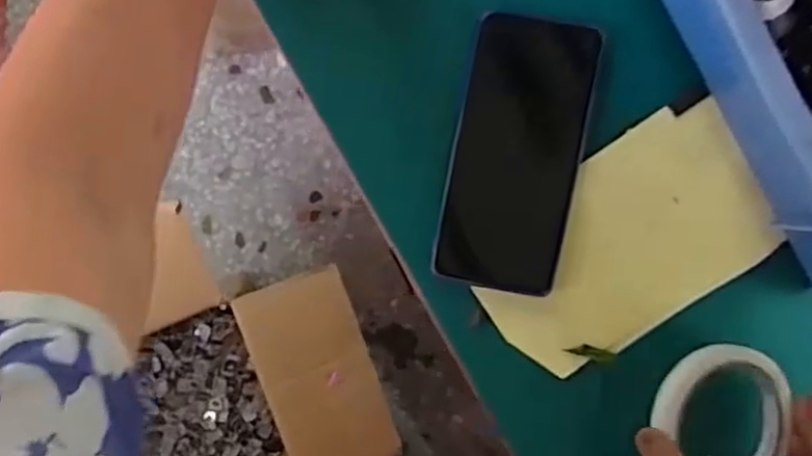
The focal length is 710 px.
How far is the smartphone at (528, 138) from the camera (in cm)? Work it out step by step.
Opposite edges: (548, 17), (492, 291)
True size across the line of sight ≈ 16.8 cm
Size in the image = sqrt((548 - 492)^2 + (291 - 17)^2) = 280 px
Distance = focal length * true size / size in the image = 710 * 16.8 / 280 = 42.6 cm
